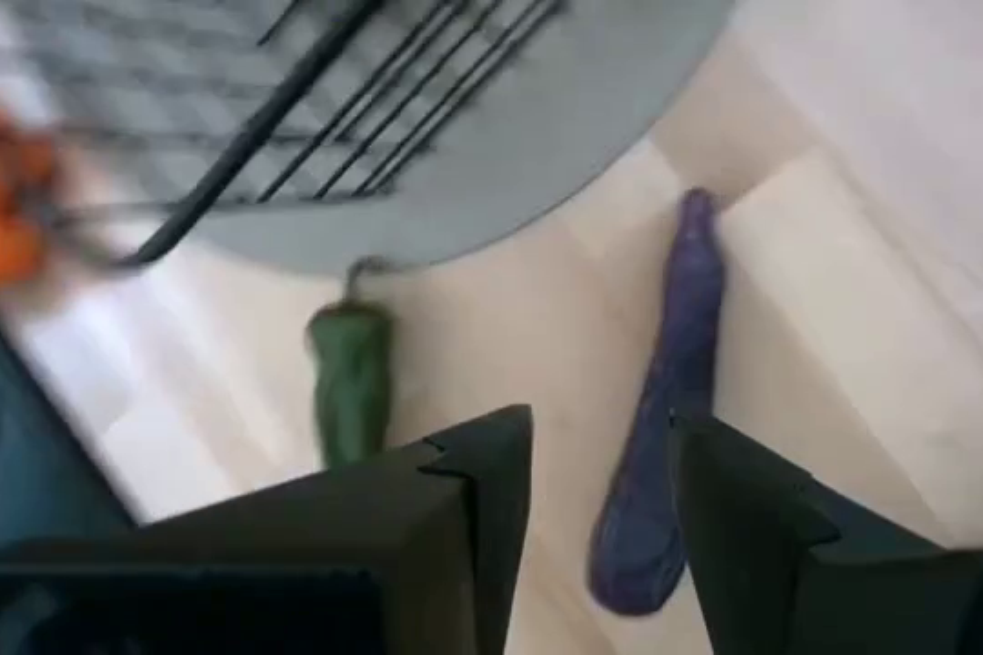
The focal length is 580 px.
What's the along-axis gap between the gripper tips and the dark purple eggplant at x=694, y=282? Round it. 11 cm.
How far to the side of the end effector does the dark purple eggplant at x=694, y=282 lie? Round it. Right by 4 cm.
